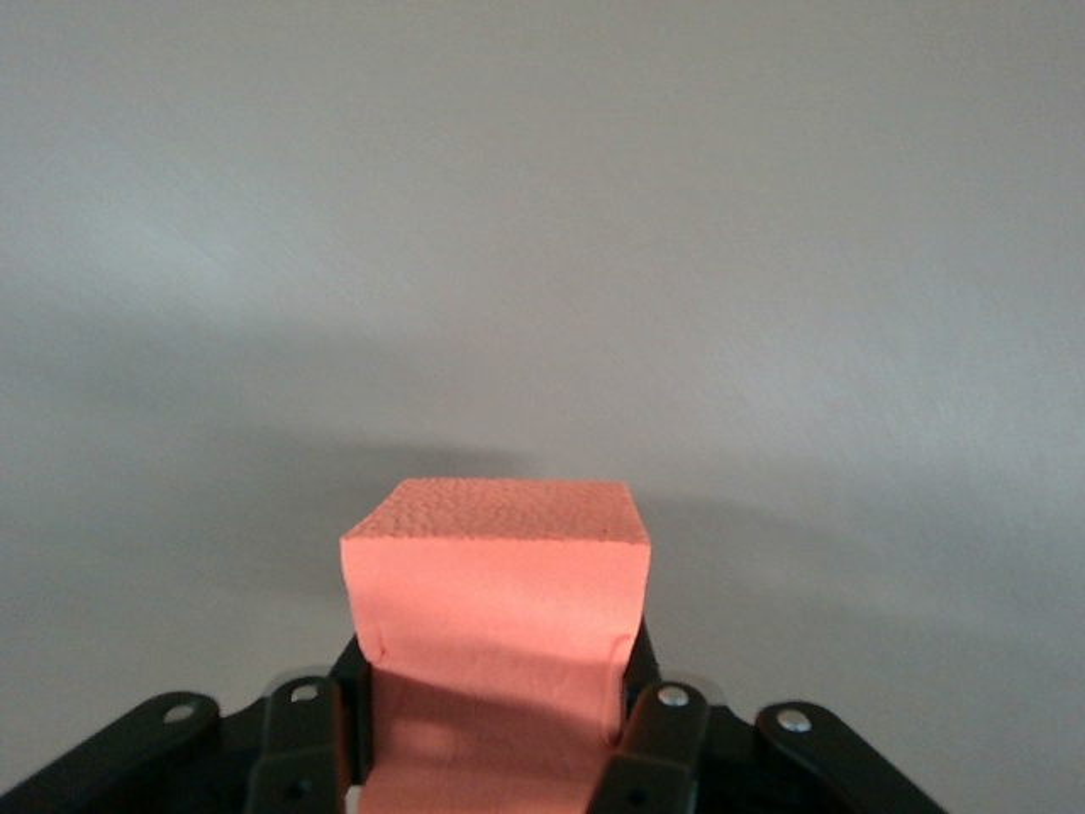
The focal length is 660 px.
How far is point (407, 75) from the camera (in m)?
0.245
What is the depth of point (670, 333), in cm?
24.7
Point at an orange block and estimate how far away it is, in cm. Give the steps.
Position in the image: (495, 592)
Edges: (361, 646), (631, 646)
Span in pixels = 631 - 361 = 270 px
Actual span ≈ 5.2 cm
Distance from the camera = focal length × actual span / span in pixels = 660 × 5.2 / 270 = 12.7 cm
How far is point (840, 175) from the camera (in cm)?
24.2
